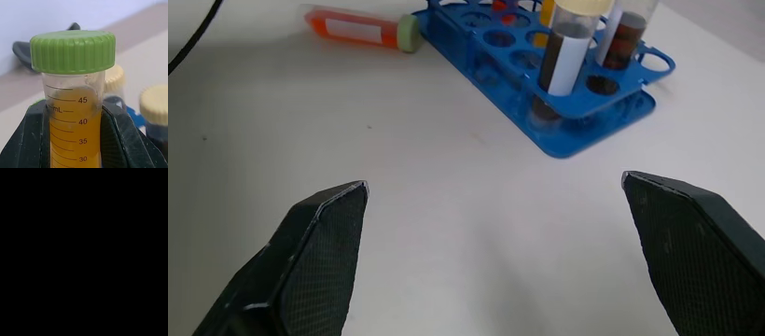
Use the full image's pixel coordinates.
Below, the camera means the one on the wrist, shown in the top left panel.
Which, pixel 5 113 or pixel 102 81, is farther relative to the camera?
pixel 5 113

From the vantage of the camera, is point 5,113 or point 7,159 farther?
point 5,113

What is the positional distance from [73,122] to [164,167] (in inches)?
1.40

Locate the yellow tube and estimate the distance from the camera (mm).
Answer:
[74,119], 82 mm

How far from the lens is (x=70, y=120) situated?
8.2cm

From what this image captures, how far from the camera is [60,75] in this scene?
74 millimetres

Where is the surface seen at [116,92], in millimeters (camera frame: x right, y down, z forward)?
(31, 8, 204)

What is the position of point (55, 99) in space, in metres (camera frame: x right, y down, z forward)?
(-0.012, 0.006, 0.082)

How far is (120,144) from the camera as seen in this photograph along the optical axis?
67 millimetres

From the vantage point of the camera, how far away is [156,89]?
16.2cm

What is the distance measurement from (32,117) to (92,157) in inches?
1.33

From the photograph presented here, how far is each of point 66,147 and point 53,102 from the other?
21 millimetres

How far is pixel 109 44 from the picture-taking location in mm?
75

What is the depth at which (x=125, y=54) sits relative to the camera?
19.42 inches

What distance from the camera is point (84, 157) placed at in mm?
89

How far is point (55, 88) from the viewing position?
0.260 feet

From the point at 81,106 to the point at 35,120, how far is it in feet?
0.06
